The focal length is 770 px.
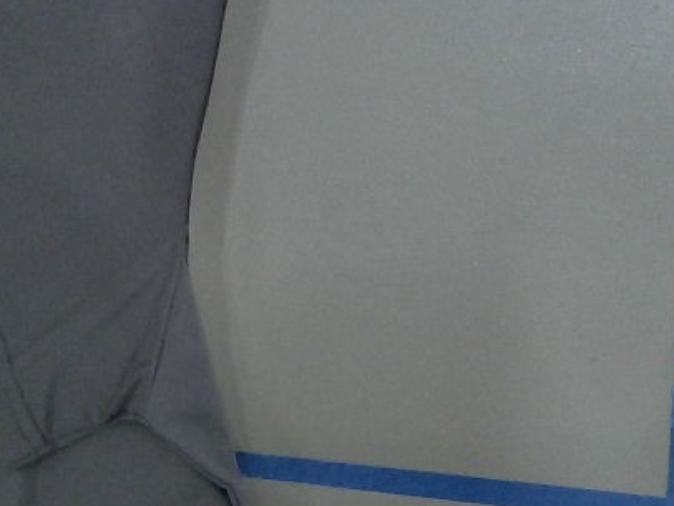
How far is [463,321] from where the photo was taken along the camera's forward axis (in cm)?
29.0

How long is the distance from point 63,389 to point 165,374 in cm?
4.3

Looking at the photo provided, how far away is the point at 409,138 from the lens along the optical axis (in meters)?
0.296

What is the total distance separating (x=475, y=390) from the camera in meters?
0.288

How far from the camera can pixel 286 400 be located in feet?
0.993

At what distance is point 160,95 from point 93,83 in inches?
1.16

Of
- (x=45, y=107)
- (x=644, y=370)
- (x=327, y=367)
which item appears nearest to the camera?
(x=644, y=370)

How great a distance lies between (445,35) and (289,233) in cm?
9.8

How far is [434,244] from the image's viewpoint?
293 mm

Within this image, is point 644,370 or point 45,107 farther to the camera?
point 45,107

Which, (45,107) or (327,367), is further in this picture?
(45,107)

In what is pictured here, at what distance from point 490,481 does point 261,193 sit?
0.142 meters

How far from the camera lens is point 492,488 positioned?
0.938 ft

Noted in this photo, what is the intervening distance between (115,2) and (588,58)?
19.2 centimetres

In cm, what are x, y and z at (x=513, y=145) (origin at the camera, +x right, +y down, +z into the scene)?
(6.7, -4.1, 28.8)

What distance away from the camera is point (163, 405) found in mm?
308

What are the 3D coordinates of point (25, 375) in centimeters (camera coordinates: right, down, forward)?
(-12.6, 5.0, 31.9)

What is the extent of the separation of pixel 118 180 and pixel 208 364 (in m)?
0.084

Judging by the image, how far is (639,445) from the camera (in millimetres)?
276

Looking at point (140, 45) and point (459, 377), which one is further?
point (140, 45)

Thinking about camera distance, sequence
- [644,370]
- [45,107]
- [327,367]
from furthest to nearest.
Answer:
[45,107] > [327,367] > [644,370]

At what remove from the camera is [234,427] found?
1.006ft

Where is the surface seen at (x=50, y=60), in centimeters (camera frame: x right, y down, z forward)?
(-11.9, -8.0, 32.5)
